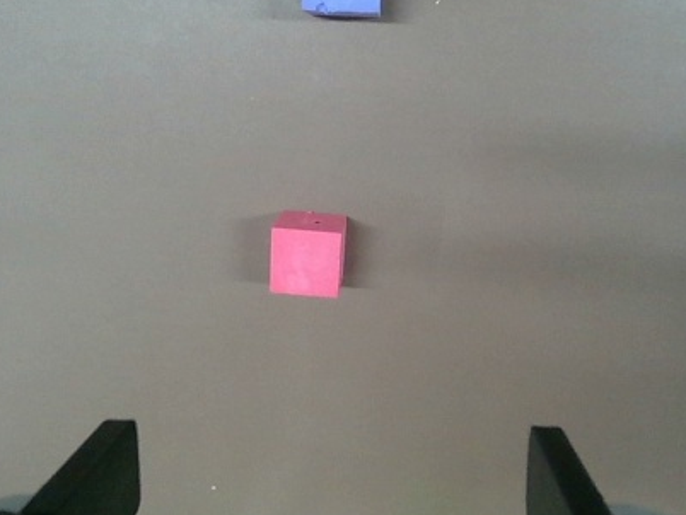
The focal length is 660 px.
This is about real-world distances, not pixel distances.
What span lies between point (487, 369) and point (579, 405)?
10.0 cm

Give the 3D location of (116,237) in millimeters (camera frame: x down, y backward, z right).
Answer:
(-19, -637, -214)

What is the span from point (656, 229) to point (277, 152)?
35.7 centimetres

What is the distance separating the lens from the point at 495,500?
692 millimetres

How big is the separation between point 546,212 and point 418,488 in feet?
1.03

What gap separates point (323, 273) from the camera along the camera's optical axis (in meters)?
0.57

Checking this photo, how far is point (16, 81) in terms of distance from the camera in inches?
23.61

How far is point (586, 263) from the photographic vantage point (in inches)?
24.10

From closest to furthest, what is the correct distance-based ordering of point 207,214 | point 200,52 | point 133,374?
point 200,52
point 207,214
point 133,374

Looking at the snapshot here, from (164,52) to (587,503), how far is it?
555mm

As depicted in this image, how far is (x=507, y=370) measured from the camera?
2.130 ft

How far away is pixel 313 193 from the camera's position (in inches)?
24.05

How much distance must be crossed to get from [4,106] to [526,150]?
477 millimetres

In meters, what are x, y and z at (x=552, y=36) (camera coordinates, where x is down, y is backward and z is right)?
(-0.192, -0.555, 0.182)

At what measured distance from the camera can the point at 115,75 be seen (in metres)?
0.59

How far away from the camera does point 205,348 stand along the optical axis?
0.67 metres

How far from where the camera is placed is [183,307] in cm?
65.4

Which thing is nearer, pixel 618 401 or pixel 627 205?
pixel 627 205

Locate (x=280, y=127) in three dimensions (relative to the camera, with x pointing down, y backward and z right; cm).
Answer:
(-11.8, -59.5, -5.6)

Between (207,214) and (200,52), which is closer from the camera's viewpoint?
(200,52)

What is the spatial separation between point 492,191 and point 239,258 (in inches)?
9.63

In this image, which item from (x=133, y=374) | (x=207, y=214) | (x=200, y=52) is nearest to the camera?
(x=200, y=52)

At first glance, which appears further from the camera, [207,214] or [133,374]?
[133,374]
